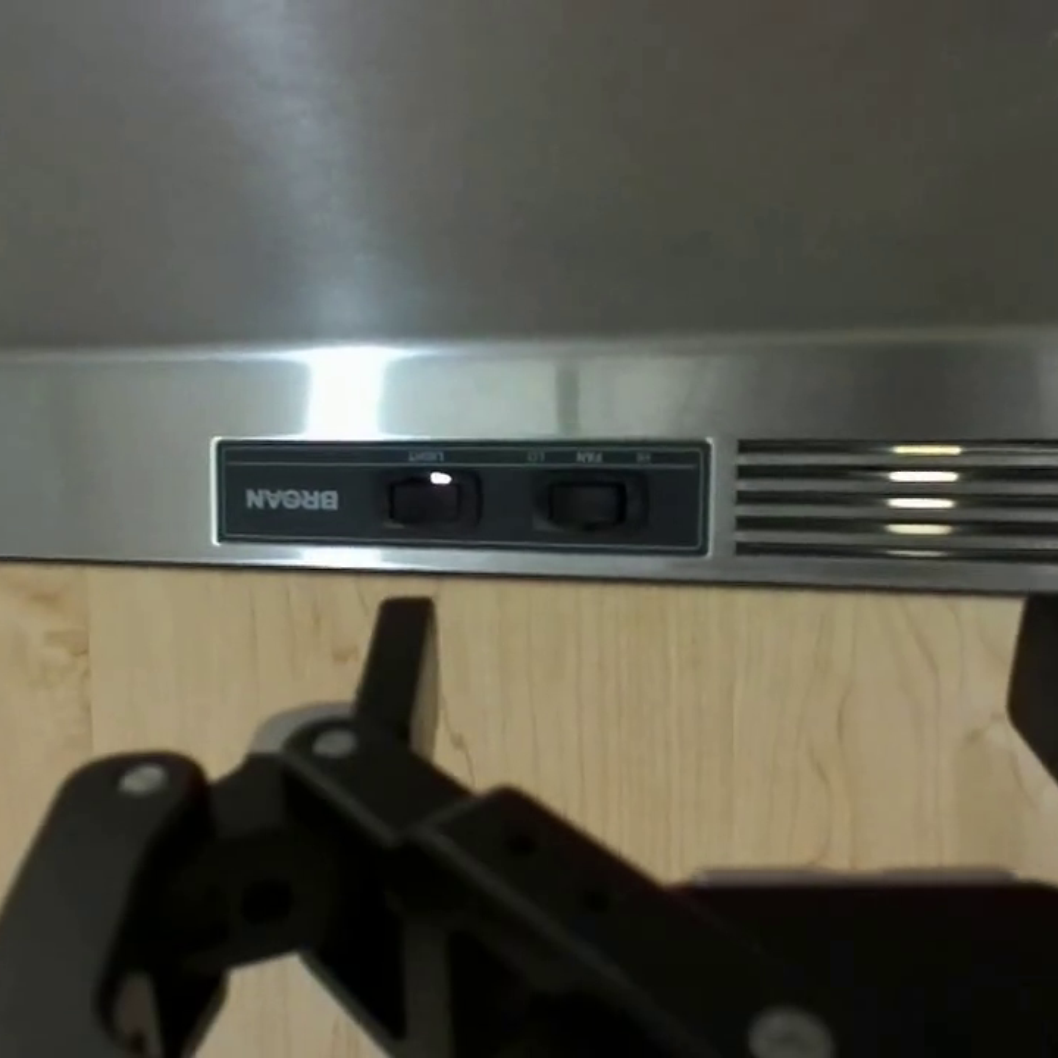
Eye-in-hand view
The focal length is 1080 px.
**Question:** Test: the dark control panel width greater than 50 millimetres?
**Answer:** no

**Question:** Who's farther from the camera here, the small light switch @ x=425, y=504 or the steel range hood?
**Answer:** the small light switch

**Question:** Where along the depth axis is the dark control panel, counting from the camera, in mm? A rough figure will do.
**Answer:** about 296 millimetres

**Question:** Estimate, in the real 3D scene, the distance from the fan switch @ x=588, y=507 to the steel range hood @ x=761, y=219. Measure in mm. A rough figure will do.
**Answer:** about 93 millimetres

